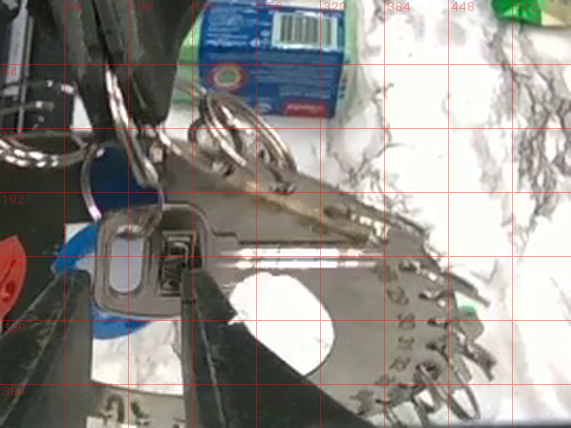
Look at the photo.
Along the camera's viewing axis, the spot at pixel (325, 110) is 0.56 metres out.
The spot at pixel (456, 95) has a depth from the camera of 0.58 metres.
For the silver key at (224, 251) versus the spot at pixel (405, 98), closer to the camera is the silver key at (224, 251).
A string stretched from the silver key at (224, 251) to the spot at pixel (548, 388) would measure 0.36 metres.
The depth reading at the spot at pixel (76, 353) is 0.13 metres.
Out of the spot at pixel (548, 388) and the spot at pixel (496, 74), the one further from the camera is the spot at pixel (496, 74).
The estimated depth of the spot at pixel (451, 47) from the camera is 0.61 metres.
